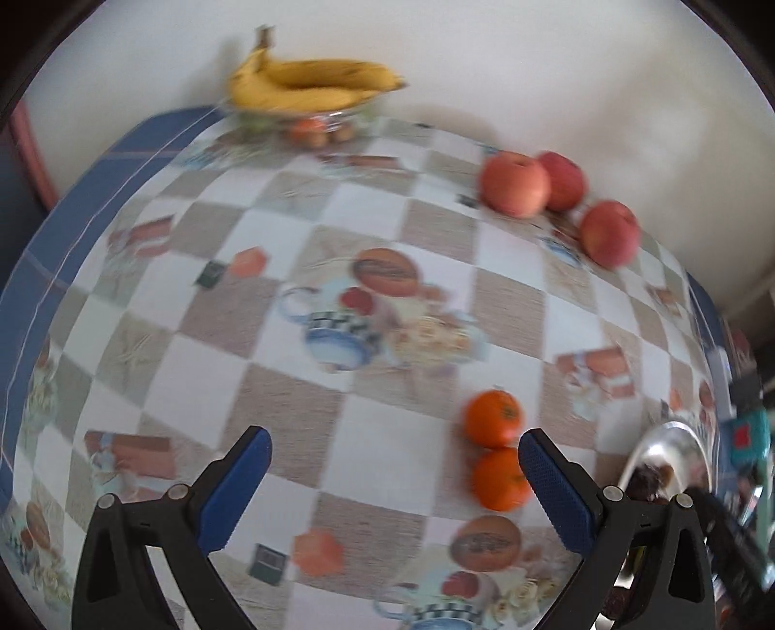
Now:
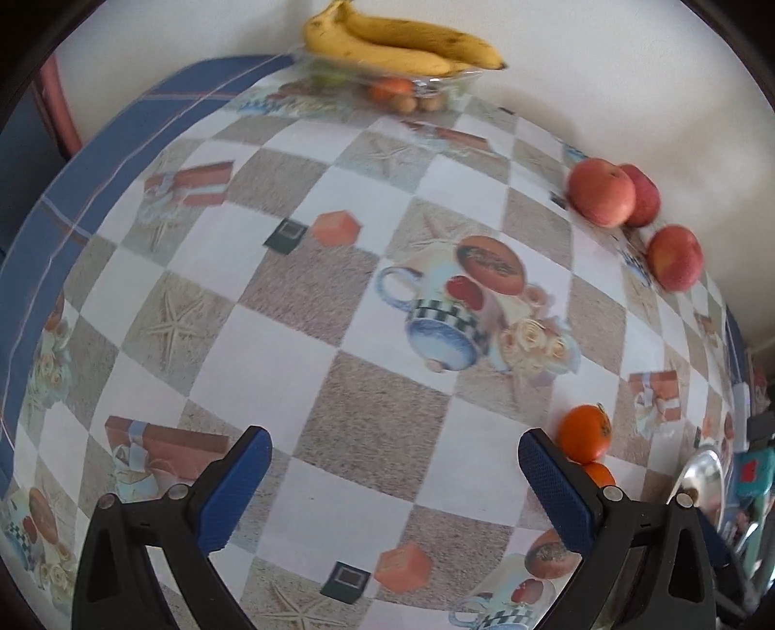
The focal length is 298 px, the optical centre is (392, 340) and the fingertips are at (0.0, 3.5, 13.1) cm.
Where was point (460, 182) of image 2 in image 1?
[360, 204]
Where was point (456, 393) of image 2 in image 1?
[351, 390]
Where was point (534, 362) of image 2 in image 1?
[432, 355]
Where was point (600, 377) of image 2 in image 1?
[516, 362]
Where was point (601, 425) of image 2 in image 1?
[501, 407]
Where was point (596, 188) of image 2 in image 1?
[502, 181]
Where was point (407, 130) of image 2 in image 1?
[318, 164]
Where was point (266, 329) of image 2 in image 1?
[196, 351]
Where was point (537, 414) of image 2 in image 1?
[439, 404]
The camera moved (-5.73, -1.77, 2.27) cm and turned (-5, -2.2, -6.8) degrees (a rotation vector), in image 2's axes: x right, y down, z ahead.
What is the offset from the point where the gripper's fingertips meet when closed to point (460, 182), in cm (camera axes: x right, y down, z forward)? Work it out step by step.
In image 1: (360, 204)
Lens distortion: too large to triangulate
Depth ~ 21.1 cm
Right of the camera ~ 5.5 cm
Down from the camera ~ -12.7 cm
From the fingertips = (right, down, depth) - fingertips = (5.5, -12.7, 21.1) - (0.0, 3.5, 13.1) = (5.5, -16.2, 8.0) cm
Between the fingers? no
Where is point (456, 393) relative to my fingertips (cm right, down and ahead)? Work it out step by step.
In image 1: (351, 390)
Lens distortion: small
Corrected for the turn = (351, 390) rotated by (5, 2.2, 6.8) degrees = (359, 359)
Shift in x = 359 - 456 = -97 px
Pixels from centre = 359 - 392 = -33 px
Depth = (focal length * move right - pixels from centre * move ahead) / shift = (298 * (-5.73) - (-33) * 2.27) / (-97) = (-1707.54 - (-74.91)) / (-97) = -1632.63 / (-97) = 16.8 cm
Right of the camera = (x - centre x) * depth / focal length = (456 - 392) * 16.8 / 298 = 3.6 cm
Down from the camera = (y - centre y) * depth / focal length = (393 - 340) * 16.8 / 298 = 3.0 cm
From the fingertips = (right, down, depth) - fingertips = (3.6, 3.0, 16.8) - (0.0, 3.5, 13.1) = (3.6, -0.5, 3.7) cm
Between the fingers? no
